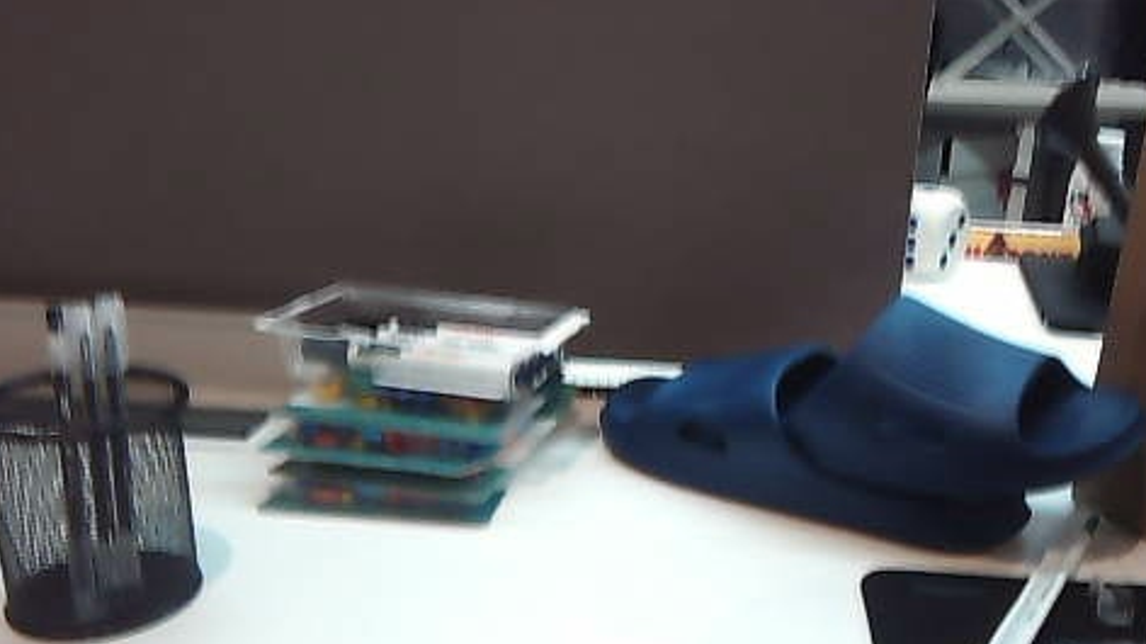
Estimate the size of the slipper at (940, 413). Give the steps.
Actual size ~ 14.0 cm
Endpoints: (833, 369), (1087, 474)
Size in pixels = sqrt((1087 - 833)**2 + (474 - 369)**2) = 275 px
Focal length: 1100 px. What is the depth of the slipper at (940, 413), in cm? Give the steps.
Distance from the camera = focal length * actual size / size in pixels = 1100 * 14.0 / 275 = 56.0 cm
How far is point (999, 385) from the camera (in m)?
0.58
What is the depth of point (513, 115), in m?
0.75
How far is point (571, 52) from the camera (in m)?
0.73
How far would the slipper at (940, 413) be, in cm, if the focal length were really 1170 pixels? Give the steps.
Distance from the camera = focal length * actual size / size in pixels = 1170 * 14.0 / 275 = 59.6 cm
